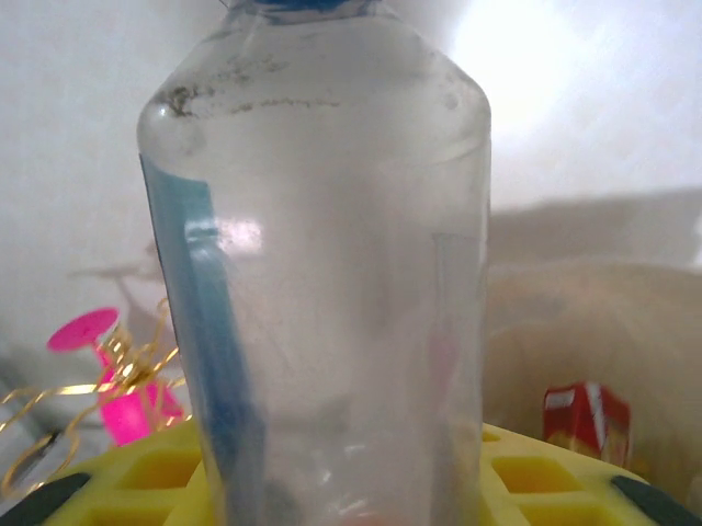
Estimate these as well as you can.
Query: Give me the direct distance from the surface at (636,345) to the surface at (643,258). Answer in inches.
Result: 4.5 in
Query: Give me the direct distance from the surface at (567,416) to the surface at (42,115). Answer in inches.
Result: 23.9 in
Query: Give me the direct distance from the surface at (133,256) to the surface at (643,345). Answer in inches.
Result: 22.6 in
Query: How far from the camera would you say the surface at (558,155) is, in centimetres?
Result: 39.6 cm
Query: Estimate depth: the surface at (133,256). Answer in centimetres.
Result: 56.1 cm
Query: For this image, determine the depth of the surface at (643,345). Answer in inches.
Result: 14.2 in
